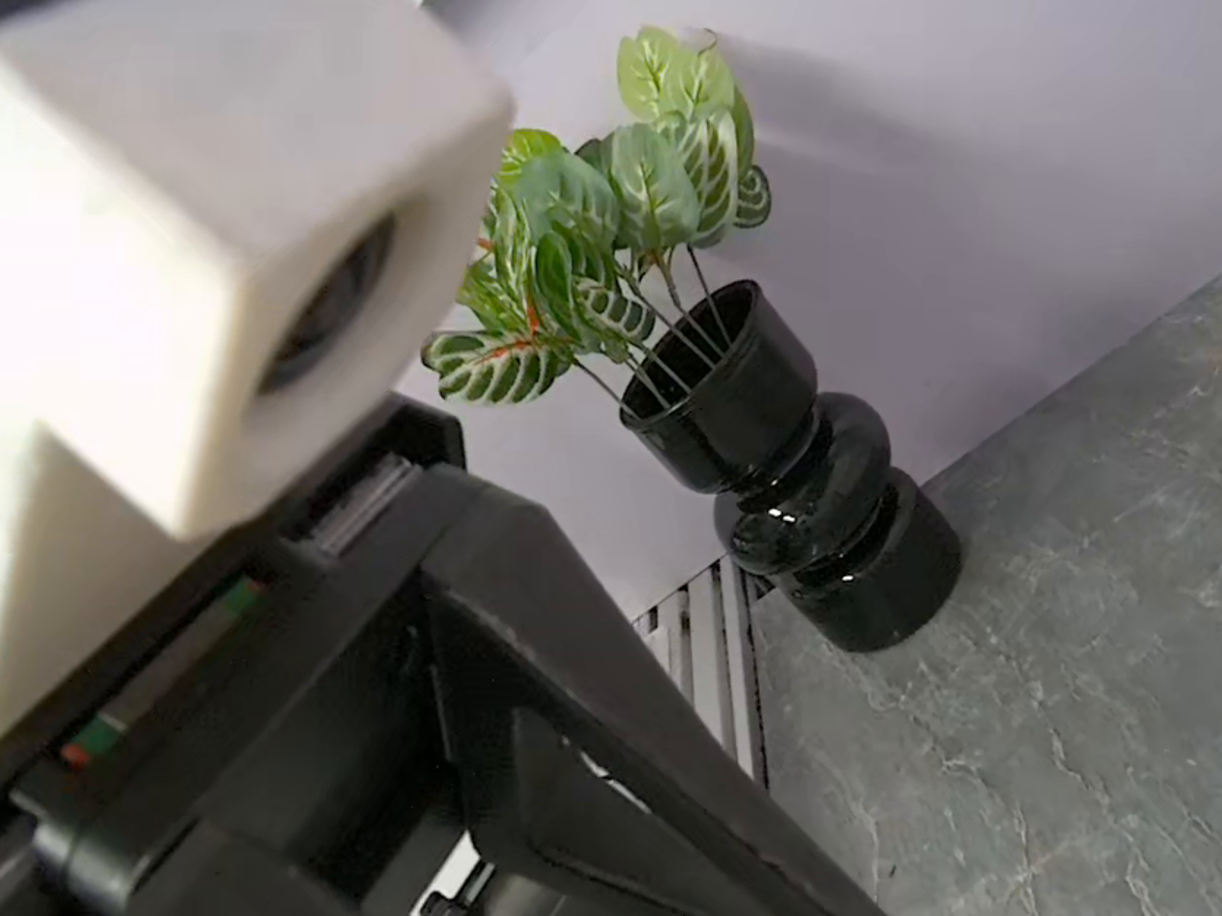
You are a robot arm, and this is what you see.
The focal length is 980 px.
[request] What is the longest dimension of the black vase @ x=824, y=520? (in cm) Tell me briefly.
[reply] In real life, the black vase @ x=824, y=520 is about 19.3cm long.
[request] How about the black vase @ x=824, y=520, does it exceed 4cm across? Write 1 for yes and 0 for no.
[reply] 1
